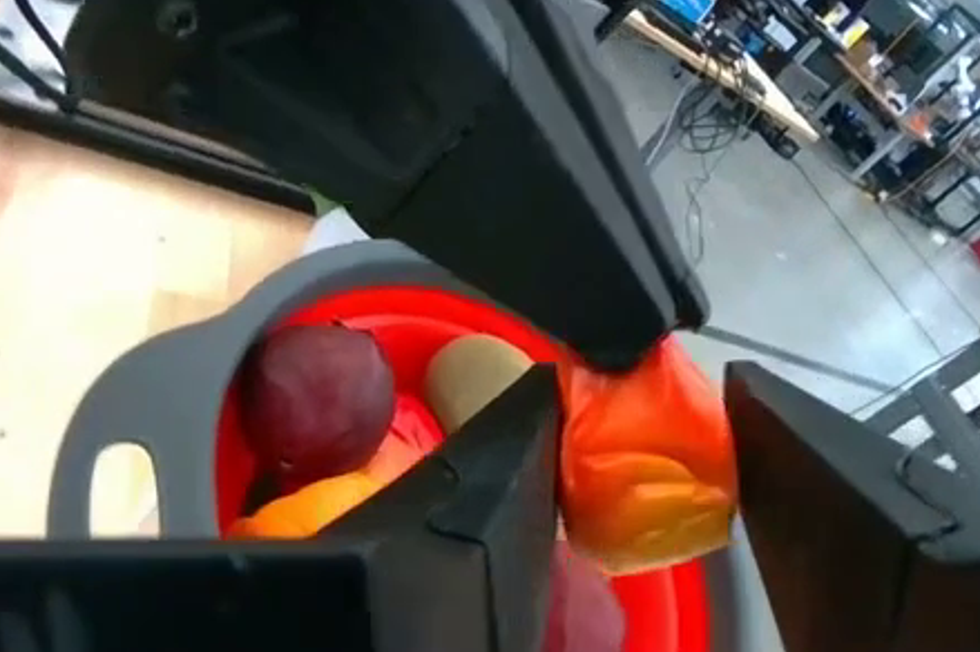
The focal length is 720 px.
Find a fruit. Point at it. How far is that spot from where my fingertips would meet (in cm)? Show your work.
Where the fingertips would meet: pixel (639, 391), depth ≈ 10.9 cm
Fruit: pixel (315, 394), depth ≈ 20.0 cm
Forward = object depth − fingertip depth = 20.0 − 10.9 = 9.1 cm
Right of the fingertips ≈ -8.1 cm
Down from the fingertips ≈ 1.6 cm
Distance = √(forward² + right² + down²) = √(9.1² + (-8.1)² + 1.6²) = 12.3 cm
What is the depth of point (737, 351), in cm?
300.2
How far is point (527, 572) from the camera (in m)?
0.074
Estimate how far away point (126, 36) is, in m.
0.089
